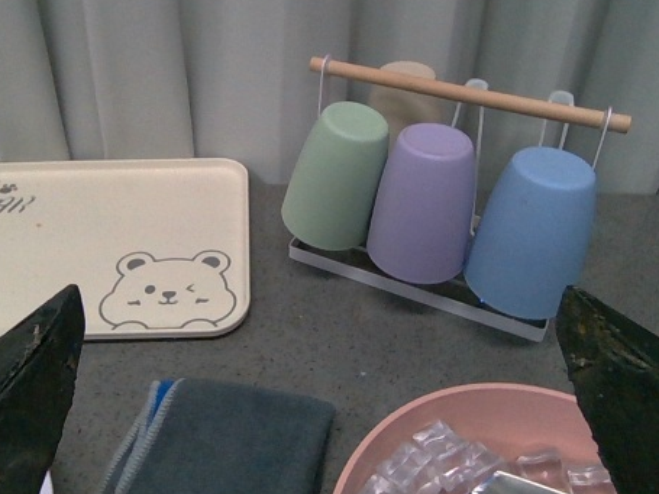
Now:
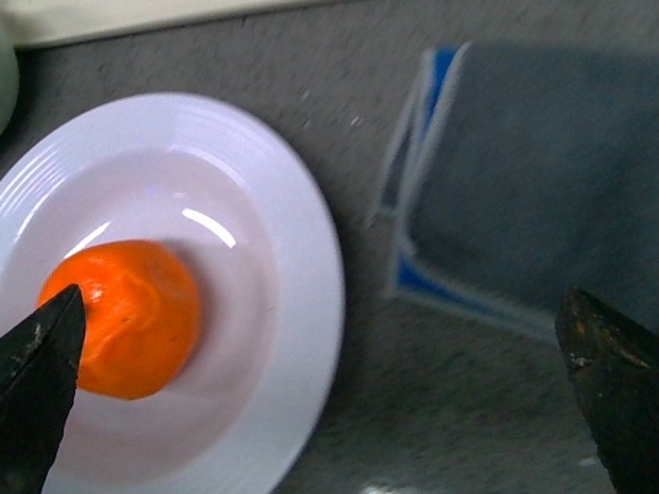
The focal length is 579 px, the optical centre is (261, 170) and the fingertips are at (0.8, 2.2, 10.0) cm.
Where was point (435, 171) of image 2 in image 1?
[145, 470]
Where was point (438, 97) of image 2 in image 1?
[155, 413]
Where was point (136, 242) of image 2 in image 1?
out of view
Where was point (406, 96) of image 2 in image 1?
[137, 415]
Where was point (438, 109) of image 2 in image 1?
[154, 422]
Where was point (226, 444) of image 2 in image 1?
out of view
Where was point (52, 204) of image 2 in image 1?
out of view
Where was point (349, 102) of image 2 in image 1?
[95, 416]
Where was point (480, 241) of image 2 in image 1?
out of view
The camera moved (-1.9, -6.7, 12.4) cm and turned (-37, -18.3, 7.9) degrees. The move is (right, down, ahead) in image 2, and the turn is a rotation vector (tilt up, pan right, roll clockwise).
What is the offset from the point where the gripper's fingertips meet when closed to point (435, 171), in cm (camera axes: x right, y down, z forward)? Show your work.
In image 1: (145, 470)
Lens distortion: small
Corrected for the turn = (145, 470) rotated by (37, 18.3, -7.9) degrees = (353, 69)
Parallax in y = 69 - 171 = -102 px
Pixels from centre = 69 - 170 = -101 px
Depth = (focal length × move down - pixels from centre × move ahead) / parallax = (579 × (-6.7) - (-101) × 12.4) / (-102) = (-3879.3 - (-1252.4)) / (-102) = -2626.9 / (-102) = 25.8 cm
Right of the camera = (x - centre x) × depth / focal length = (435 - 261) × 25.8 / 579 = 7.8 cm
Down from the camera = (y - centre y) × depth / focal length = (171 - 170) × 25.8 / 579 = 0.0 cm
Offset = (right, down, depth) - fingertips = (7.8, 0.0, 25.8) - (0.8, 2.2, 10.0) = (7.0, -2.2, 15.8) cm
Is that point where the fingertips would close? no
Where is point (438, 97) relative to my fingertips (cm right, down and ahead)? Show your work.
In image 1: (155, 413)
Lens distortion: small
Corrected for the turn = (155, 413) rotated by (37, 18.3, -7.9) degrees = (355, 20)
Parallax in x = 355 - 438 = -83 px
Pixels from centre = 355 - 261 = 94 px
Depth = (focal length × move right - pixels from centre × move ahead) / parallax = (579 × (-1.9) - 94 × 12.4) / (-83) = (-1100.1 - 1165.6) / (-83) = -2265.7 / (-83) = 27.3 cm
Right of the camera = (x - centre x) × depth / focal length = (438 - 261) × 27.3 / 579 = 8.3 cm
Down from the camera = (y - centre y) × depth / focal length = (97 - 170) × 27.3 / 579 = -3.4 cm
Offset = (right, down, depth) - fingertips = (8.3, -3.4, 27.3) - (0.8, 2.2, 10.0) = (7.5, -5.6, 17.3) cm
Is that point where the fingertips would close? no
